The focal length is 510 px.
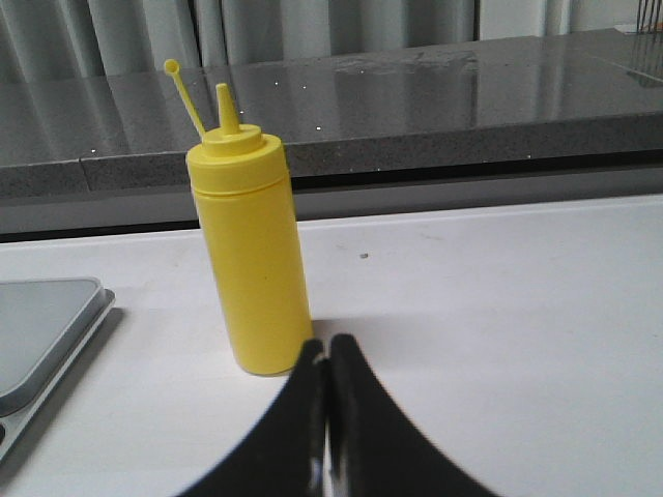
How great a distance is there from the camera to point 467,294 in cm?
43.9

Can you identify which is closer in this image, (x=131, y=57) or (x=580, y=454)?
(x=580, y=454)

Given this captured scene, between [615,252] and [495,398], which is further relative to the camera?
[615,252]

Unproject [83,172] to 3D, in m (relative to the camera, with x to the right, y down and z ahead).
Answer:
(-0.273, -0.072, 0.573)

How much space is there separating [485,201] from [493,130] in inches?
3.38

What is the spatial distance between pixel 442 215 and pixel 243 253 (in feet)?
1.033

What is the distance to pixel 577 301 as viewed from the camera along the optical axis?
41.5cm

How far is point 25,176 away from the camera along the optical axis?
57.8cm

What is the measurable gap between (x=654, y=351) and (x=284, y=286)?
0.260m

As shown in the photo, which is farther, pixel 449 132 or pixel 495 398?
pixel 449 132

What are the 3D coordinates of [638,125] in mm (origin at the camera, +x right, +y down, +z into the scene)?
(322, -115, 535)

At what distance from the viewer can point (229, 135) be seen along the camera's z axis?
309 mm

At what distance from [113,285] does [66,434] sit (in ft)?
0.631

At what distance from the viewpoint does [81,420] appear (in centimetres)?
35.2

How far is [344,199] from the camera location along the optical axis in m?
0.594

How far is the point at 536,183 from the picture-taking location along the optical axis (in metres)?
0.577

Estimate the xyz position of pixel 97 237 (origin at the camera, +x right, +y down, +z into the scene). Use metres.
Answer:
(-0.274, 0.001, 0.611)

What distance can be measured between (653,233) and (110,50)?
42.34 inches

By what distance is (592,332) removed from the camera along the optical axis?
0.380 metres

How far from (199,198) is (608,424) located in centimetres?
28.1

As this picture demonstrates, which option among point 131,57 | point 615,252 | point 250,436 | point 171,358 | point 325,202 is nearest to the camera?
point 250,436

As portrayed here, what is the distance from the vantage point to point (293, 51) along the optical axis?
114.5 cm

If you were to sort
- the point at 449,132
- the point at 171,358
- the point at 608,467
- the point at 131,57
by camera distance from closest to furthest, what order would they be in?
the point at 608,467
the point at 171,358
the point at 449,132
the point at 131,57
